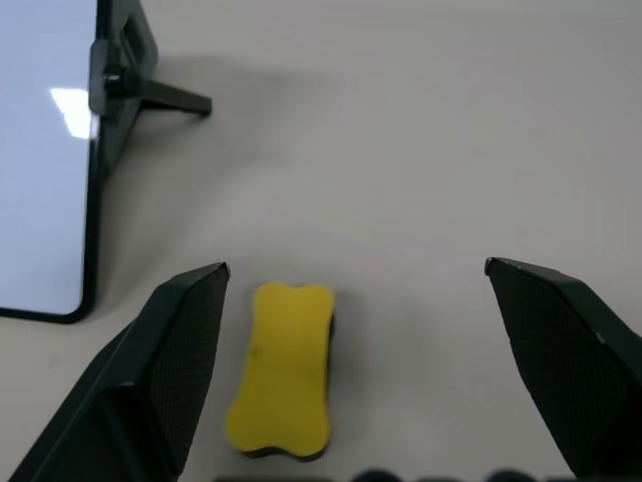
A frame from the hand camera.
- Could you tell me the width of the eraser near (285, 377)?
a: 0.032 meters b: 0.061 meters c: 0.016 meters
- a
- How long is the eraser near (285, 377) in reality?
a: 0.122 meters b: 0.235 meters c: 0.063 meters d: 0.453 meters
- c
